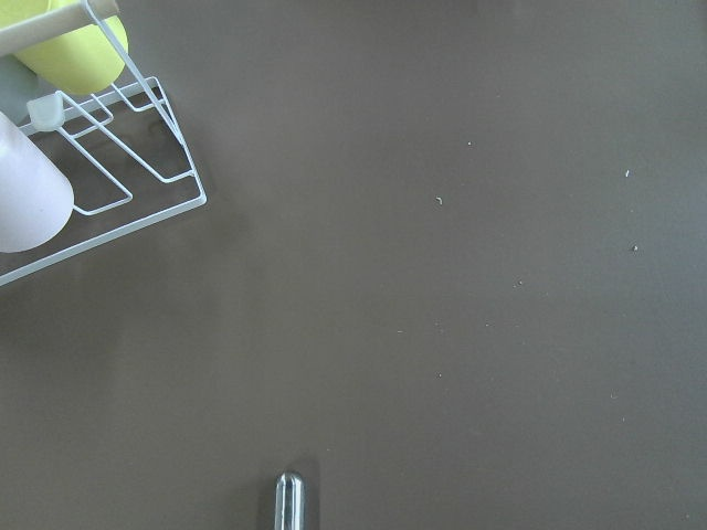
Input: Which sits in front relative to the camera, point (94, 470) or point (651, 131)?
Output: Point (94, 470)
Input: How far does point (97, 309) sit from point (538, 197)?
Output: Approximately 401 mm
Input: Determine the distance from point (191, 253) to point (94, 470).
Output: Approximately 191 mm
